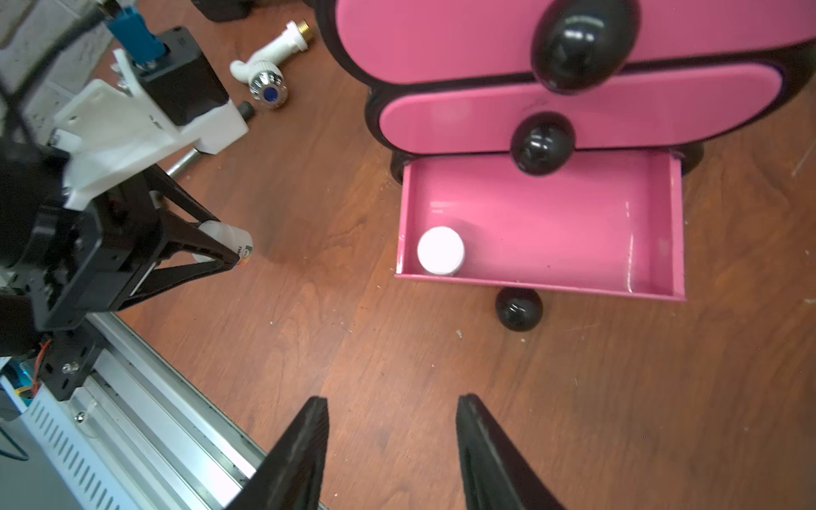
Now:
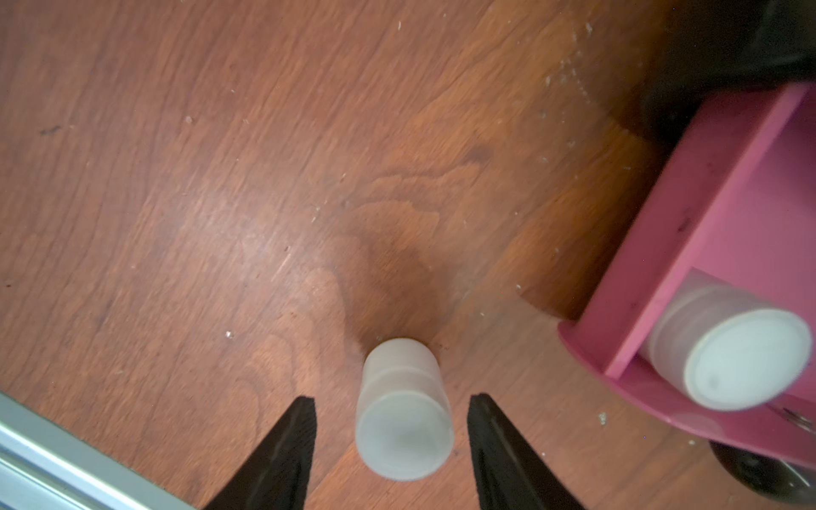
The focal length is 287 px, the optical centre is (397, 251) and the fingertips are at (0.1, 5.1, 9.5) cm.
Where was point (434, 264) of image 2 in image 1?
[352, 268]
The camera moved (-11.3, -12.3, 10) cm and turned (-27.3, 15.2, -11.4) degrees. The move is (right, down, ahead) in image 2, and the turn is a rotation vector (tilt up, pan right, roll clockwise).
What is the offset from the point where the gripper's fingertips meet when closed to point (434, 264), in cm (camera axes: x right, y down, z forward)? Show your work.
Match in image 1: (352, 268)
Lens distortion: small
Without the rotation = (352, 268) rotated by (27.3, -15.2, 11.4) degrees = (270, 98)
Disparity in y = 98 - 264 = -166 px
Pixels from centre = 98 - 251 = -153 px
Depth = (focal length * move down - pixels from centre * move ahead) / disparity = (287 * (-12.3) - (-153) * 10) / (-166) = (-3530.1 - (-1530)) / (-166) = -2000.1 / (-166) = 12.0 cm
Right of the camera = (x - centre x) * depth / focal length = (434 - 397) * 12.0 / 287 = 1.5 cm
Down from the camera = (y - centre y) * depth / focal length = (264 - 251) * 12.0 / 287 = 0.5 cm
Offset = (right, down, depth) - fingertips = (1.5, 0.5, 12.0) - (0.1, 5.1, 9.5) = (1.4, -4.6, 2.5) cm
If I closed now, would that point be between the fingertips? no
